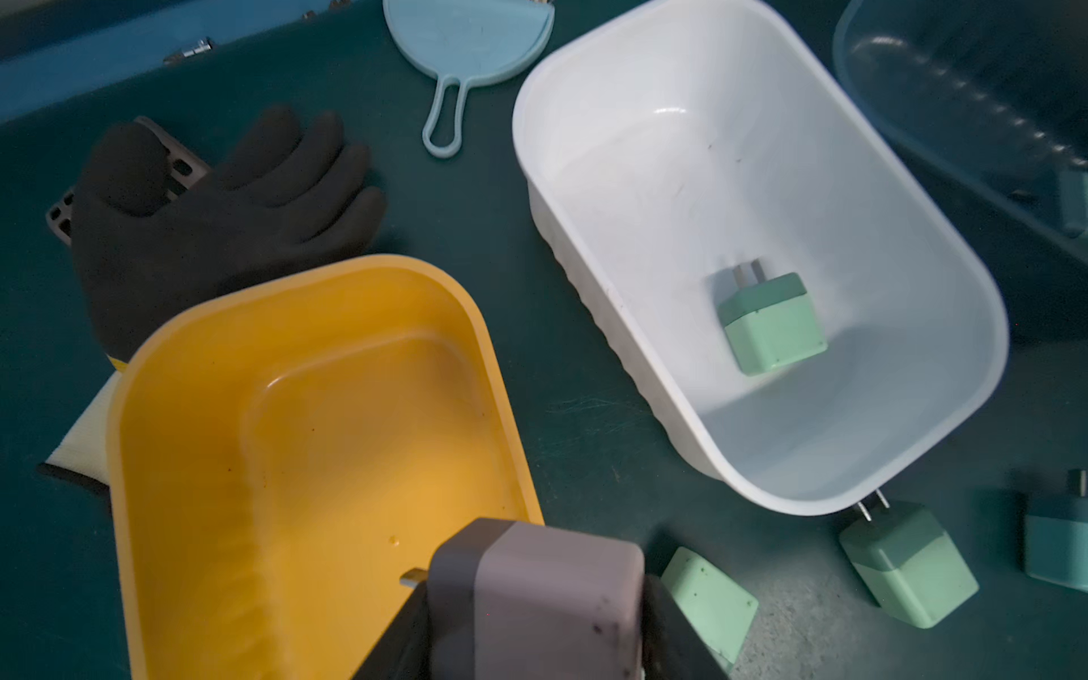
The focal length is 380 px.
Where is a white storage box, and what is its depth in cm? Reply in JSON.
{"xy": [700, 157], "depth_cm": 25.0}
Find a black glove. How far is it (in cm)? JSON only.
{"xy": [281, 213], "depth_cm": 21.5}
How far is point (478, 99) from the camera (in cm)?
25.9
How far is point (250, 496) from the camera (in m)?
0.205
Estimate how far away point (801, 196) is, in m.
0.223
